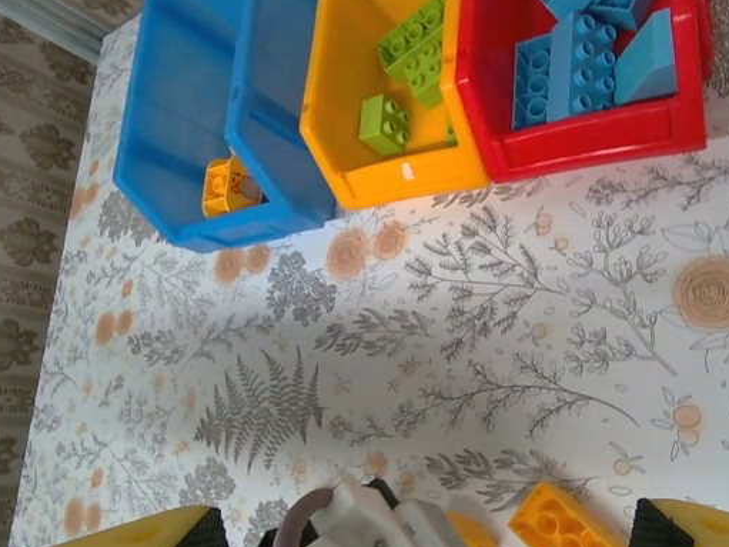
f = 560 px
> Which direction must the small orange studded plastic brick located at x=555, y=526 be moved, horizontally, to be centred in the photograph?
left
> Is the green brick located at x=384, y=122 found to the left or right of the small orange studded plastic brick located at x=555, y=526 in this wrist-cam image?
left
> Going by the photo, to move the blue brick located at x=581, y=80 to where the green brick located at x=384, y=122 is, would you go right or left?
left
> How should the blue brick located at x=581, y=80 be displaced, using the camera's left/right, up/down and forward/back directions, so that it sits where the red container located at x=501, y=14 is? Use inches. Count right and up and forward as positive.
(-1.6, +2.0, +1.1)
